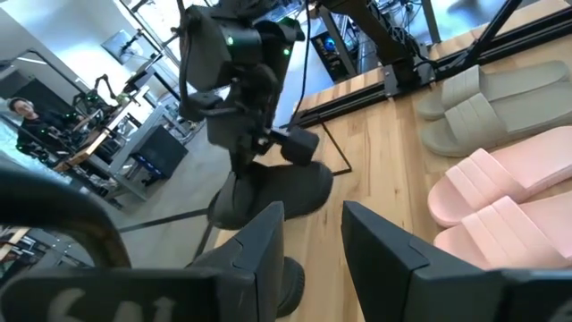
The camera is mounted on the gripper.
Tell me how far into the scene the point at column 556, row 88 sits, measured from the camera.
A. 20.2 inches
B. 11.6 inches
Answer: A
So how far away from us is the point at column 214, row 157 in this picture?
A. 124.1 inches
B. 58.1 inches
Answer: A
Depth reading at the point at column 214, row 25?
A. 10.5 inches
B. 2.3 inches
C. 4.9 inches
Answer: A
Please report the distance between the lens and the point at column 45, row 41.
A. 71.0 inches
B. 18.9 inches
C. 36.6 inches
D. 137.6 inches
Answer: D
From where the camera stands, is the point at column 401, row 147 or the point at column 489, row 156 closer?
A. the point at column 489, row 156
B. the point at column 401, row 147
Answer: A
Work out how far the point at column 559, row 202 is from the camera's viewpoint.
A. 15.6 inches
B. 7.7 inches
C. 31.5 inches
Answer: A
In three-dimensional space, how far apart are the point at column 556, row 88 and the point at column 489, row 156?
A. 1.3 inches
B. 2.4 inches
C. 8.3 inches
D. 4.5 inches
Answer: C
